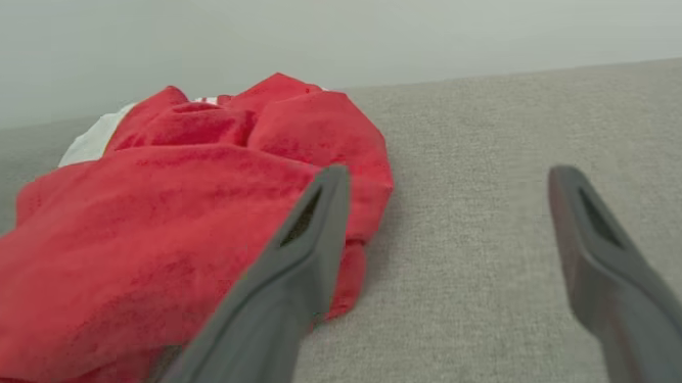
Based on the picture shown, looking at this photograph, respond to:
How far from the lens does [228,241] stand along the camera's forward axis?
19.9 centimetres

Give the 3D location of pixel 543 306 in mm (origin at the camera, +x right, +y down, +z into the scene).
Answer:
(87, 51, 209)

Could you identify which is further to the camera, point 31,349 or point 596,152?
point 596,152

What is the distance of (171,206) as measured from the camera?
0.677 ft

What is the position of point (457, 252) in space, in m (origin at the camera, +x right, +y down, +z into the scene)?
(0.057, 0.030, 0.245)

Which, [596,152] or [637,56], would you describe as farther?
[637,56]

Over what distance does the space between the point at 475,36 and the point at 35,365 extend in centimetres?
51.0

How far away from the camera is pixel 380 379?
20.4 cm

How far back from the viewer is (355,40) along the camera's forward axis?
588mm

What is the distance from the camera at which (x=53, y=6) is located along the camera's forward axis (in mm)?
641

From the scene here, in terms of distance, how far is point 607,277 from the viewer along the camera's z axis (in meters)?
0.073

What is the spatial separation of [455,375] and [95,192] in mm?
157

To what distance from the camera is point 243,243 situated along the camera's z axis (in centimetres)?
20.1

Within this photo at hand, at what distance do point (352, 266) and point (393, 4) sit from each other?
0.412 meters

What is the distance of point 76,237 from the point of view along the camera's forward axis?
0.201 m

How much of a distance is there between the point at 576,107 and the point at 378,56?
0.306 m

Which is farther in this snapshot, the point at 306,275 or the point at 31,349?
the point at 31,349
